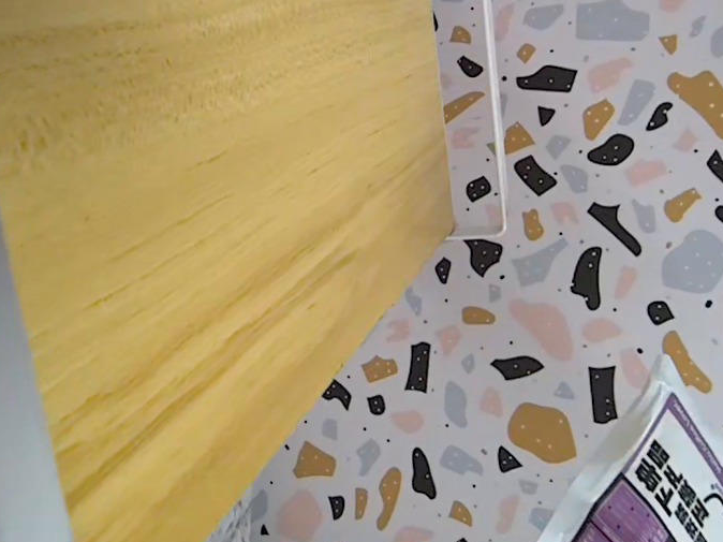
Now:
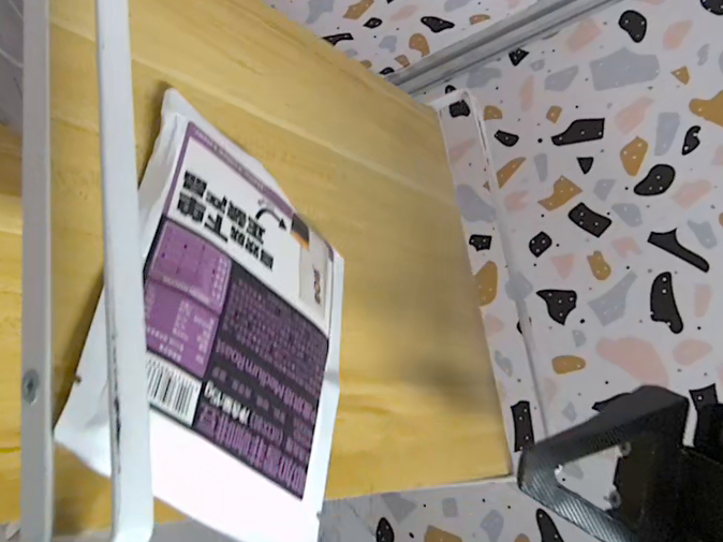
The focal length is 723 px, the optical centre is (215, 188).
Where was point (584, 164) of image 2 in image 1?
[543, 115]
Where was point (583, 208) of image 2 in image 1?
[530, 162]
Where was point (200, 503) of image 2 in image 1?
out of view
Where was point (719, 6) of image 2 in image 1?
out of view
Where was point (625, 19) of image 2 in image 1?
out of view
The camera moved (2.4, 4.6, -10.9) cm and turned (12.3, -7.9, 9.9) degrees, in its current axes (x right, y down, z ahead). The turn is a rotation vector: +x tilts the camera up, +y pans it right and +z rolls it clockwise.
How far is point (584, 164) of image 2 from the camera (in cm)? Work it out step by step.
Same point in image 1: (543, 115)
Lens distortion: small
Without the rotation = (543, 115) rotated by (-12.3, 7.9, -9.9) degrees = (663, 202)
Shift in x = 663 - 584 = 79 px
Pixels from centre = 663 - 215 = 448 px
Depth = (focal length × move right - pixels from centre × move ahead) / shift = (723 × 2.4 - 448 × (-10.9)) / 79 = (1735.2 - (-4883.2)) / 79 = 6618.4 / 79 = 83.8 cm
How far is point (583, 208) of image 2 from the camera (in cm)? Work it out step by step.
Same point in image 1: (530, 162)
Lens distortion: small
Without the rotation = (530, 162) rotated by (-12.3, 7.9, -9.9) degrees = (664, 254)
Shift in x = 664 - 583 = 81 px
Pixels from centre = 664 - 215 = 449 px
Depth = (focal length × move right - pixels from centre × move ahead) / shift = (723 × 2.4 - 449 × (-10.9)) / 81 = (1735.2 - (-4894.1)) / 81 = 6629.3 / 81 = 81.8 cm
